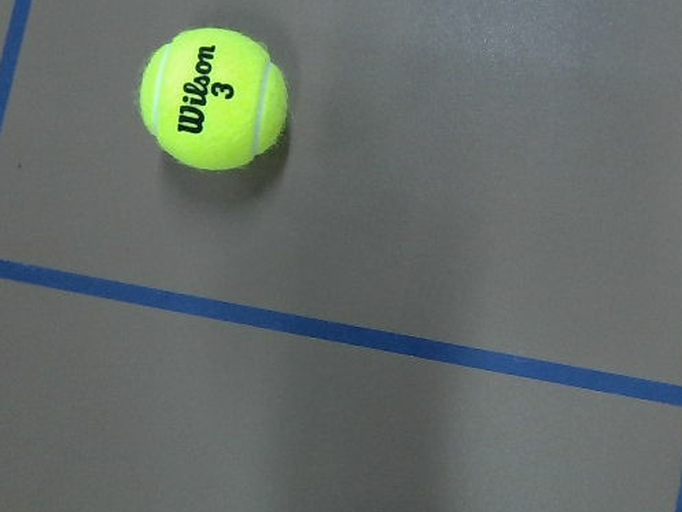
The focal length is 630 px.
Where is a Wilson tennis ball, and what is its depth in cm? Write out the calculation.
Pixel: (212, 89)
Edges: (140, 98), (286, 98)
Size in the image = 286 − 140 = 146 px
Actual size ≈ 6.6 cm
Depth = focal length × actual size ÷ size in the image = 630 × 6.6 ÷ 146 = 28.5 cm
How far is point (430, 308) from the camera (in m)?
0.33
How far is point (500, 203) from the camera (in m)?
0.34
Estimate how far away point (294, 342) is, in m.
0.34
